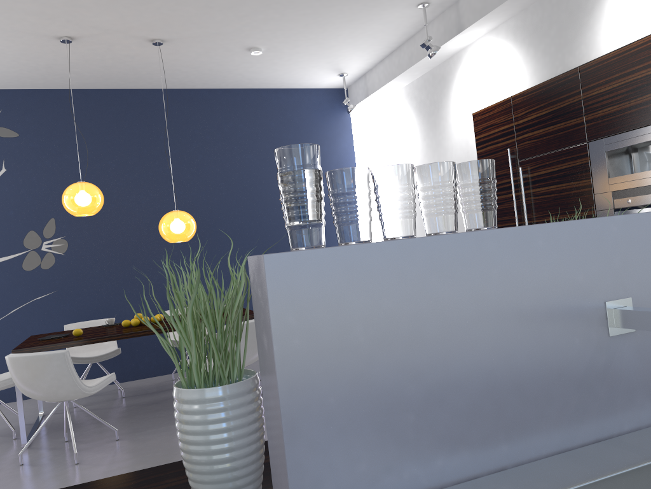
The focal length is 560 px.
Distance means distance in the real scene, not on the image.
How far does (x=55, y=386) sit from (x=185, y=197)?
3454 millimetres

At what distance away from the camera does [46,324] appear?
641 cm

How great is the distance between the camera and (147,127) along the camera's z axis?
272 inches

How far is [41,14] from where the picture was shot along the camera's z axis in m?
4.69

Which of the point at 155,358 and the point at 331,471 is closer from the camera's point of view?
the point at 331,471

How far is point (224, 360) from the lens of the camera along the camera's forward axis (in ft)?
3.08

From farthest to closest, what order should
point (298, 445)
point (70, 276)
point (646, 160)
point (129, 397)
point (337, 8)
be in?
point (70, 276)
point (129, 397)
point (337, 8)
point (646, 160)
point (298, 445)

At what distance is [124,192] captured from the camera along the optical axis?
6.78m

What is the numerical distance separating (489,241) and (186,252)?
6389 mm

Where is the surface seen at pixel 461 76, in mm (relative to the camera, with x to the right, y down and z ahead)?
(1425, -1758, 5918)

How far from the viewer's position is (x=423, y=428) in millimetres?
874

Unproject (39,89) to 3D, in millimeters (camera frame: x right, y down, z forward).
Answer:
(-3303, -1785, 6502)

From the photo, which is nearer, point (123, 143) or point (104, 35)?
point (104, 35)

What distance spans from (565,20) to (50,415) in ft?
16.5

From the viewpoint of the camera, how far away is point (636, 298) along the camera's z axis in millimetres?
1042

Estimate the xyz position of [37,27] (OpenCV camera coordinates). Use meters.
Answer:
(-2.52, -1.89, 4.93)

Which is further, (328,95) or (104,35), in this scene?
(328,95)

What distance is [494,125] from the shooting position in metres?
5.41

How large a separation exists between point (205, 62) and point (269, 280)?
5961 millimetres

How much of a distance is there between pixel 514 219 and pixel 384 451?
4.76 m

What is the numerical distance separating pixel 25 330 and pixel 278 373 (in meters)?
6.50

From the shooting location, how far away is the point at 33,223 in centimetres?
642

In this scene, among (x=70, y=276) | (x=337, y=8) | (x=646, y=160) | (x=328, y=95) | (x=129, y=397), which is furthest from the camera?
(x=328, y=95)
